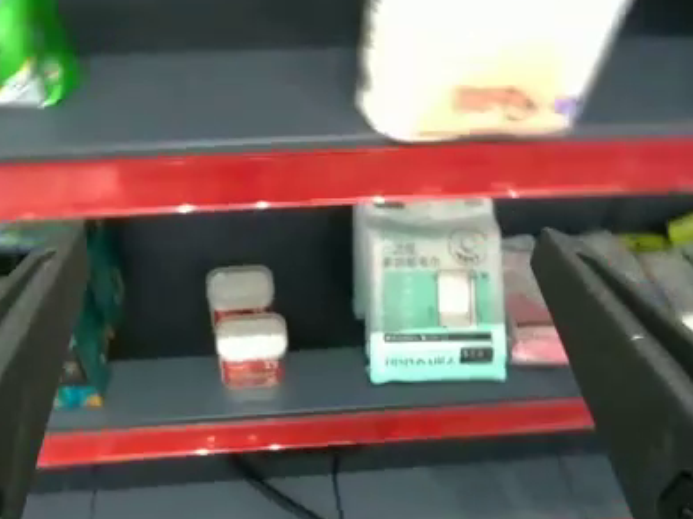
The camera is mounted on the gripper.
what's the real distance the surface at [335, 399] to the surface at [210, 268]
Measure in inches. Best guess: 10.7 inches.
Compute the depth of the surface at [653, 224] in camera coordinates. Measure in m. Around 0.966 meters.
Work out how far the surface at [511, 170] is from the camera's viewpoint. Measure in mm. The surface at [511, 170] sits about 437 millimeters away.
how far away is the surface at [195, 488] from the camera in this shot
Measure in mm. Depth: 934 millimeters.
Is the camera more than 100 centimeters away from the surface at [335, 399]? No.
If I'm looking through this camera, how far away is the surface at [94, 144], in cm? Approximately 37.6 centimeters.
